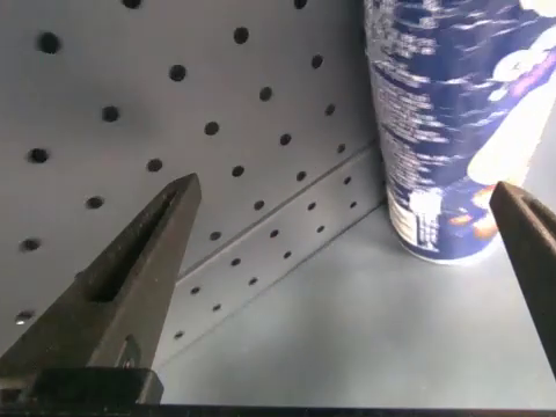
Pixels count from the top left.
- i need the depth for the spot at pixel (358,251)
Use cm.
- Looks like 23.0 centimetres.
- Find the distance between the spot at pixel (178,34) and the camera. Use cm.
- Roughly 12.1 centimetres from the viewpoint.
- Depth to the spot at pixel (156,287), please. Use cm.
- Approximately 9.7 centimetres.
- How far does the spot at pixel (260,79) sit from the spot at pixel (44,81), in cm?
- About 6.9 centimetres, straight-line.
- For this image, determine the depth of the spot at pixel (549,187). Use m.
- Roughly 0.224 metres.
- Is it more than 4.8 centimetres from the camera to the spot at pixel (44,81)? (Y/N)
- Y
